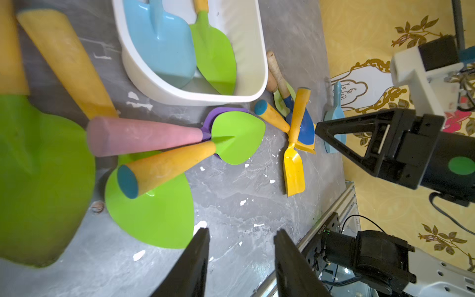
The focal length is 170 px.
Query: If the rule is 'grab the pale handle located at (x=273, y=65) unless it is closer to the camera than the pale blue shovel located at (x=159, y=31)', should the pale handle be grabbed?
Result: yes
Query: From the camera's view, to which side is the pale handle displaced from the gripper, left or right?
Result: right
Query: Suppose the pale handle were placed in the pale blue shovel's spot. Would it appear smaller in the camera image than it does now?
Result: no
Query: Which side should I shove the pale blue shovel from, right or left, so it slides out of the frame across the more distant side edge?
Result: left
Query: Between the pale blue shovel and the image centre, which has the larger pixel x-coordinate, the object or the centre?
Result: the centre
